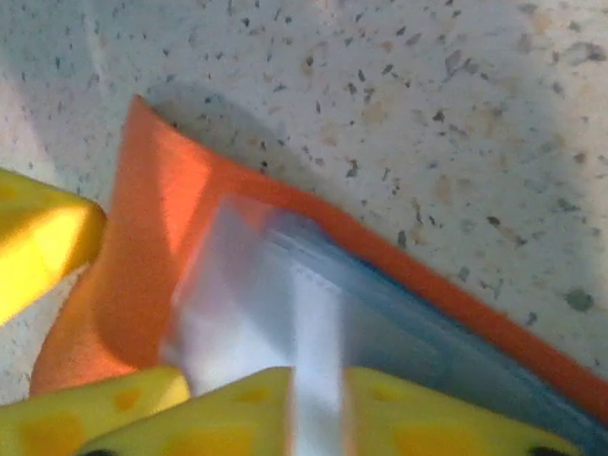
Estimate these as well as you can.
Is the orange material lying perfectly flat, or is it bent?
It is bent, with its left part curving up.

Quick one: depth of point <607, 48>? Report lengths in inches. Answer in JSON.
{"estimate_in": 2.9}

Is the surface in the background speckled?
Yes, it's speckled.

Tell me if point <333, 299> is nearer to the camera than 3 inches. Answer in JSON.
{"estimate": false}

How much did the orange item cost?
The photo can't show what it cost, so I can't tell.

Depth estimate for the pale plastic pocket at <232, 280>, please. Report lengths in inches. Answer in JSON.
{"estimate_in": 4.6}

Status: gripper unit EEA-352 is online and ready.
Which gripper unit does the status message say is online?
The status message says unit EEA-352 is online.

